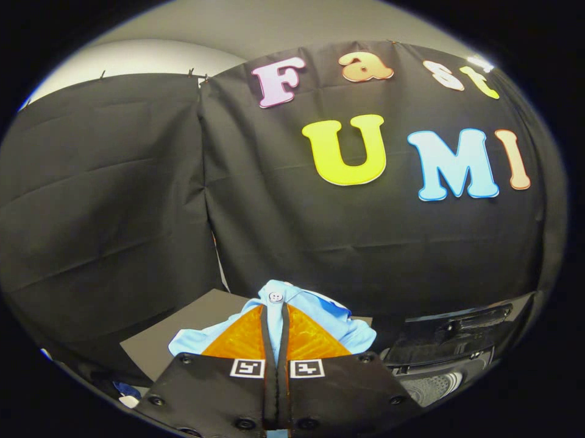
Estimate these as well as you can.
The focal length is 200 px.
What depth does the camera see the point at (x=275, y=225) at? Round it. Answer: about 86 cm
how far away is the dark worktop at (x=159, y=337) from the camera in this shot
Round it. Answer: about 24 cm
The point at (x=426, y=271) — depth? Round it. Answer: about 66 cm
For this image, is the point at (x=414, y=147) less than 88 cm away from the camera? Answer: yes
